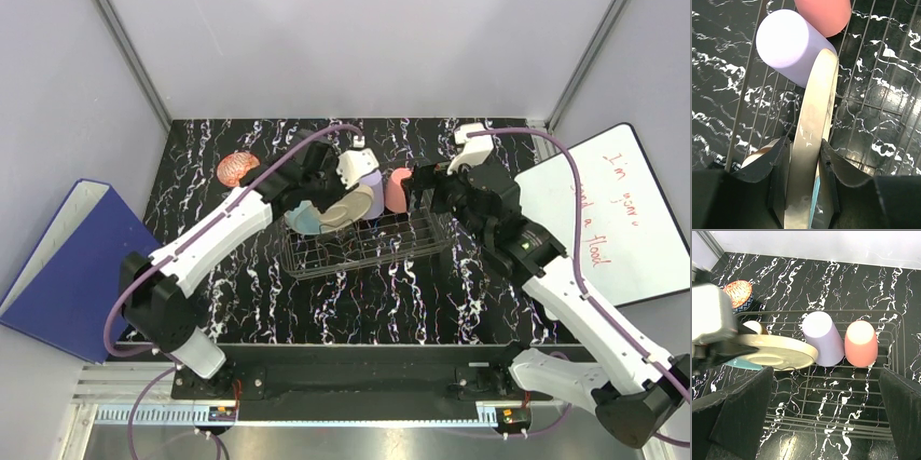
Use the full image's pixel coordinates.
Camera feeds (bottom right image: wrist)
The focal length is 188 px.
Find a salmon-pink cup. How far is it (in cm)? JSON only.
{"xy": [861, 344], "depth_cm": 35.9}
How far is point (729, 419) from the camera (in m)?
0.09
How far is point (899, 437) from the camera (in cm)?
10.7
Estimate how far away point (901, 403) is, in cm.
10.4
